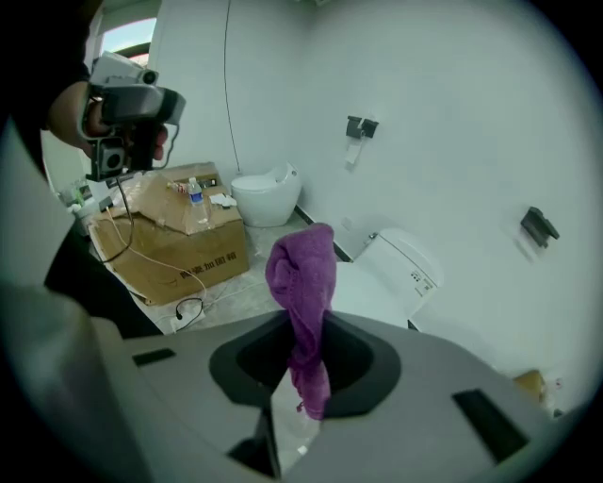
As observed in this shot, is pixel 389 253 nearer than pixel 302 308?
No

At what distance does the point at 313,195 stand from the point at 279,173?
41.7 centimetres

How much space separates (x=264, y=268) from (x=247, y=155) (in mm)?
1323

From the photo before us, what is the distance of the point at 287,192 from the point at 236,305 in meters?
1.014

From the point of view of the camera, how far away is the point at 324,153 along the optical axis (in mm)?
1159

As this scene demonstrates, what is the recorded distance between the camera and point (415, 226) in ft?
2.373

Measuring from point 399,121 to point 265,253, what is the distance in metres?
1.373

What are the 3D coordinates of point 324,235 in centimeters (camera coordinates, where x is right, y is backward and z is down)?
(1.6, -10.9, -0.4)

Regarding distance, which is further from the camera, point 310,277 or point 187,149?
point 187,149

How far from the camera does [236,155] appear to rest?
4.617ft

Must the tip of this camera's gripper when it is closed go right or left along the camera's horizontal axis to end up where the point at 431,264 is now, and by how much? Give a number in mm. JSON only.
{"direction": "right", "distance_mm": 539}

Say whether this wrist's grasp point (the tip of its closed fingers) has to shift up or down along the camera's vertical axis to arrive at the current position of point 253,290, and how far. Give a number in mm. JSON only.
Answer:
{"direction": "down", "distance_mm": 298}

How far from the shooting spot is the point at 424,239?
27.11 inches

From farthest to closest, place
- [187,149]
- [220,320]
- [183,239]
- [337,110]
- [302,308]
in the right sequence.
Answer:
[187,149]
[337,110]
[220,320]
[183,239]
[302,308]

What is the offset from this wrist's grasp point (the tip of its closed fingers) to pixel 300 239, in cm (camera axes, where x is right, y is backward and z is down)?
(0.4, -0.1, -5.4)

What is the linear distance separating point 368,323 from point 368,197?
1.032m

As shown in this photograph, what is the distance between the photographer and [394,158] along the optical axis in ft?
2.342

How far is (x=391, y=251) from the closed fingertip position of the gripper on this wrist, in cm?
65.2

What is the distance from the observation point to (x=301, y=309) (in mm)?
93

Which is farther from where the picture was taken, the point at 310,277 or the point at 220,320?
the point at 220,320

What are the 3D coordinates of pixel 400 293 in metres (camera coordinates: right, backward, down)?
(0.462, -0.580, 0.254)

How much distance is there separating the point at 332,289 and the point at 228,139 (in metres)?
1.821

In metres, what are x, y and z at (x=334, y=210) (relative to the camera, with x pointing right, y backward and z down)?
(0.280, -1.256, -0.269)

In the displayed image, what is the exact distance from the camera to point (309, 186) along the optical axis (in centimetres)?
145.8

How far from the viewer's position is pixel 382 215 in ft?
2.928

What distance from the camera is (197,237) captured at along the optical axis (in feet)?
2.068

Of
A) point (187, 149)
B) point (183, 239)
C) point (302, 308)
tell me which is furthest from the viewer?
point (187, 149)
